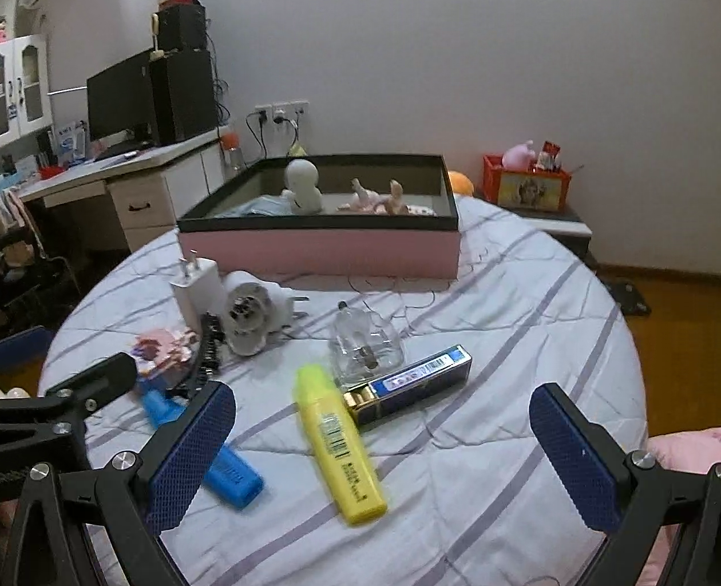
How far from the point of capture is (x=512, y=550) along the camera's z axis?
118 mm

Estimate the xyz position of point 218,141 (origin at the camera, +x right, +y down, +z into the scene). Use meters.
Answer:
(-0.606, -0.630, 1.304)

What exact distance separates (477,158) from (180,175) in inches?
45.94

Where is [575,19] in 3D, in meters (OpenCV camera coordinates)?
(0.855, -1.109, 0.898)

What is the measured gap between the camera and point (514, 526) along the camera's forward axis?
12.7 centimetres

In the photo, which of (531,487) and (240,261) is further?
(240,261)

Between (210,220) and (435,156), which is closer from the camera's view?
(210,220)

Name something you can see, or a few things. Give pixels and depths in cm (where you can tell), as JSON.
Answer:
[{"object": "red crate", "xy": [525, 189], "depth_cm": 117.1}, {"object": "yellow highlighter", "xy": [339, 429], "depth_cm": 17.5}, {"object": "blue battery box", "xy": [416, 380], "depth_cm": 19.7}, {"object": "clear glass bottle", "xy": [367, 346]}]

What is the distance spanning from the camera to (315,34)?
1134mm

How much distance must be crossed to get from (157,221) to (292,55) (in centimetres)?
84.9

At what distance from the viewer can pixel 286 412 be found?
20.1 centimetres

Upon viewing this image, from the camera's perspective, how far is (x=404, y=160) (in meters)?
0.474

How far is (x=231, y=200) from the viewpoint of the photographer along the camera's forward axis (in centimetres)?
42.8

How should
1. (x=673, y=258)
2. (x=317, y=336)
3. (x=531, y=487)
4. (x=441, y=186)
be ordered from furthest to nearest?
1. (x=673, y=258)
2. (x=441, y=186)
3. (x=317, y=336)
4. (x=531, y=487)

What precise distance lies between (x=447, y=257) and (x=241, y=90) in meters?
1.447

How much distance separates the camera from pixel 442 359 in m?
0.207

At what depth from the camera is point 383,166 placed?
48.2 cm

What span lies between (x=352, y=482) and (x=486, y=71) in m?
1.455
